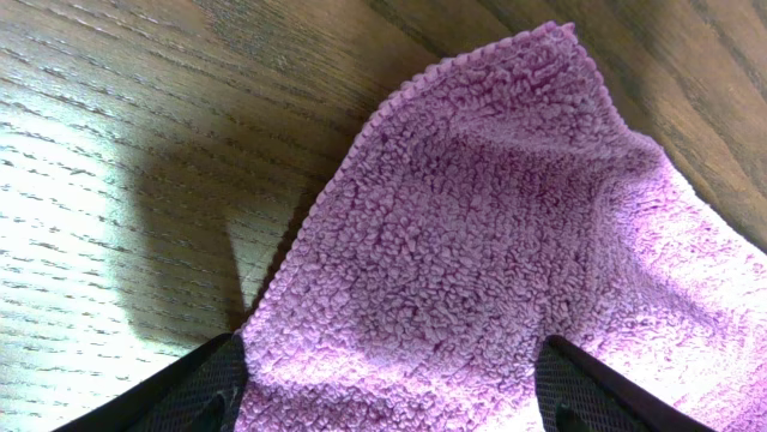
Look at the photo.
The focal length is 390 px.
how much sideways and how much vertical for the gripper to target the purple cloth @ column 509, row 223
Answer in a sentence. In the wrist camera view, aligning the jaws with the purple cloth takes a move of 32 millimeters to the right and 27 millimeters up.
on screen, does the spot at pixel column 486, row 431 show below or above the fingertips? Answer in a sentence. The spot at pixel column 486, row 431 appears below the fingertips in the frame.
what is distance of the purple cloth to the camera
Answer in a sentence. The z-distance from the camera to the purple cloth is 100 millimeters.
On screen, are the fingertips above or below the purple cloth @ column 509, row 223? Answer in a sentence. In the image, the fingertips are below the purple cloth @ column 509, row 223.
